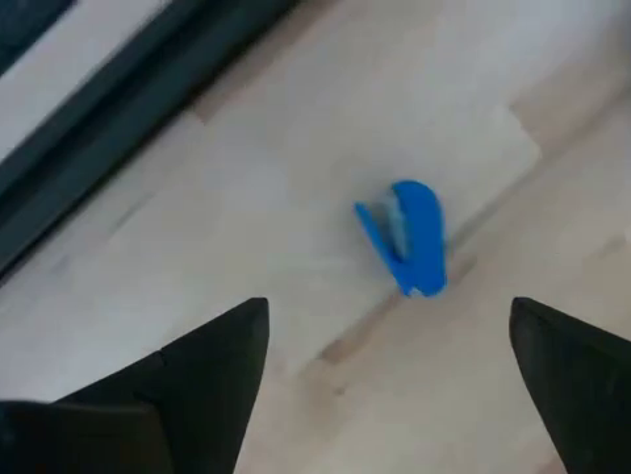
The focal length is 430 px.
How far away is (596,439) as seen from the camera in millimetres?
70

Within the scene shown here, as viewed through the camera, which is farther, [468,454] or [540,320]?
[468,454]

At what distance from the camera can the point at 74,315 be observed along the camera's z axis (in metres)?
0.16

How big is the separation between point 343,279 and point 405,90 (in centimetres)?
7.0

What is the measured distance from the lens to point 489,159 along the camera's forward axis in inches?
5.83

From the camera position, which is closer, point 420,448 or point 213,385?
point 213,385

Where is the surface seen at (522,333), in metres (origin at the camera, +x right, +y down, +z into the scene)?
(0.049, 0.023, 0.096)

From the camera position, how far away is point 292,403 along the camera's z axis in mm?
163

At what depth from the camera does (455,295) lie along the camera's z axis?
6.15 inches

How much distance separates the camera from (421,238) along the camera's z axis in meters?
0.14

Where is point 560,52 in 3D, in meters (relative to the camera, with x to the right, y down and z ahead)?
(0.086, -0.065, 0.142)

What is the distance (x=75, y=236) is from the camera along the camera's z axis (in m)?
0.15

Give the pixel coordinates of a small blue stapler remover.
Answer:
(404, 237)

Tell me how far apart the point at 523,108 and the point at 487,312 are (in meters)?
0.08

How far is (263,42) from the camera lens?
14.2cm

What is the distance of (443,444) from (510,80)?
0.14 m
